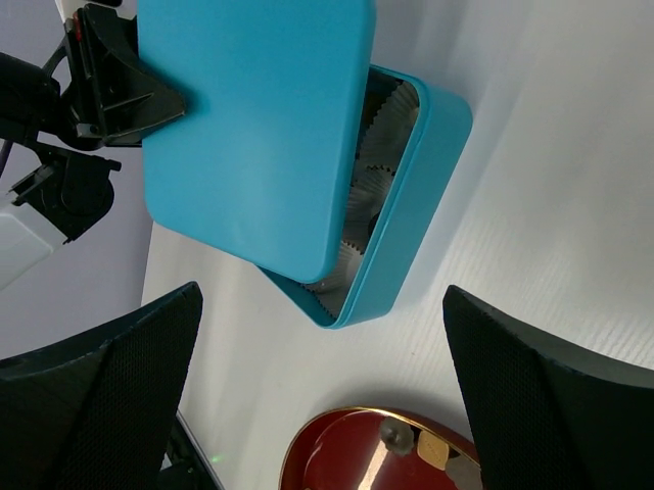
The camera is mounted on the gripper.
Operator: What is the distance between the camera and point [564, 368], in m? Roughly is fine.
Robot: 0.08 metres
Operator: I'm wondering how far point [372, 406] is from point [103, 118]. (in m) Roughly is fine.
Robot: 0.30 metres
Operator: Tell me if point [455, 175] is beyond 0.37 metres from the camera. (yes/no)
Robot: No
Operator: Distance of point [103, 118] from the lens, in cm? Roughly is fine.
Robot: 29 centimetres
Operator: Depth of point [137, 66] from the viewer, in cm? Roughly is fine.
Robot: 28 centimetres
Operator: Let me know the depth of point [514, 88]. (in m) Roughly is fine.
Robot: 0.25 metres
